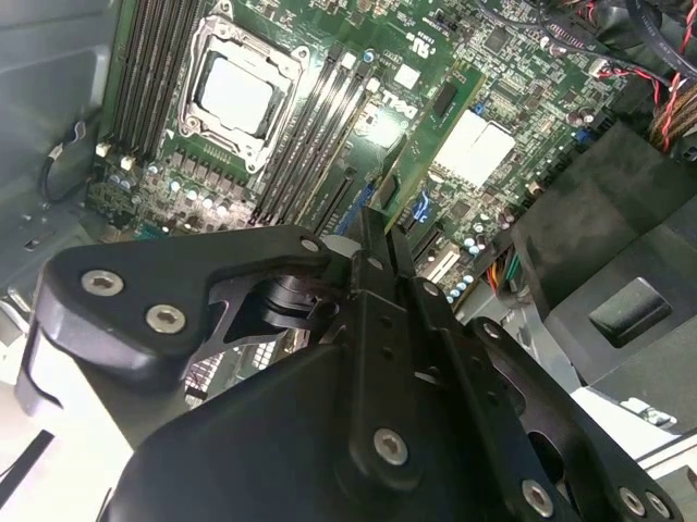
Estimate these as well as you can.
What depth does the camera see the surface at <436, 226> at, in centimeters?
33.6 cm

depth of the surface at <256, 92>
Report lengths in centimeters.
29.5 cm

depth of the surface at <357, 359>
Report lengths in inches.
3.2 in

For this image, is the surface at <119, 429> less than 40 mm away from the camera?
No

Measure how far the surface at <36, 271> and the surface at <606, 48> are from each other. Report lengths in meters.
0.392 m

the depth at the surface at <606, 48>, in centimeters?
25.8 cm

